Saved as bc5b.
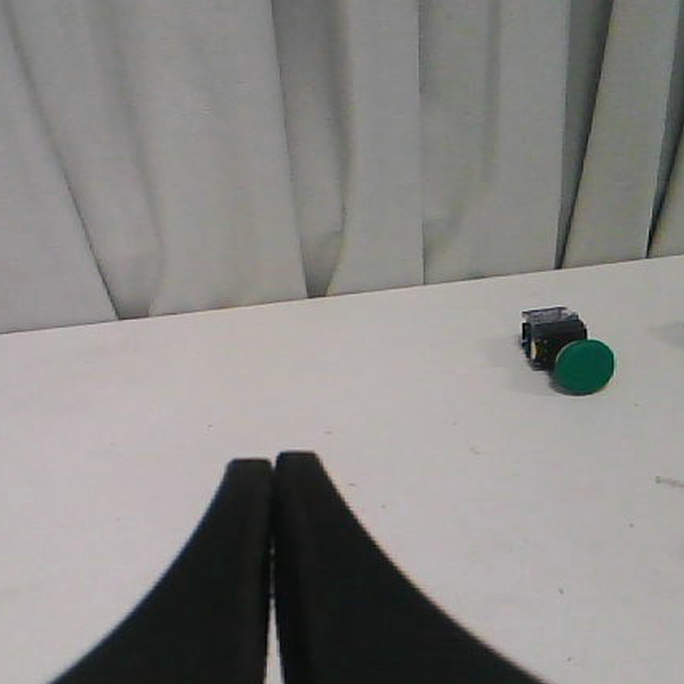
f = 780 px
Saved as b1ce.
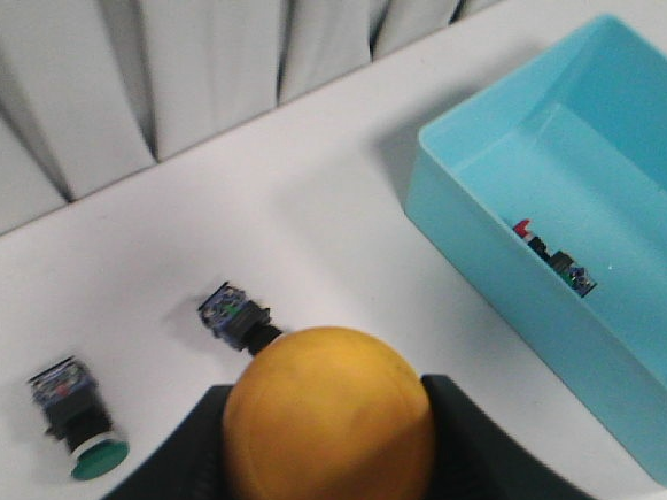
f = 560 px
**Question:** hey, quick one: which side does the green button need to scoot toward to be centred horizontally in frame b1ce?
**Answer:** right

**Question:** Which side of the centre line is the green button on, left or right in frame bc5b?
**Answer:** right

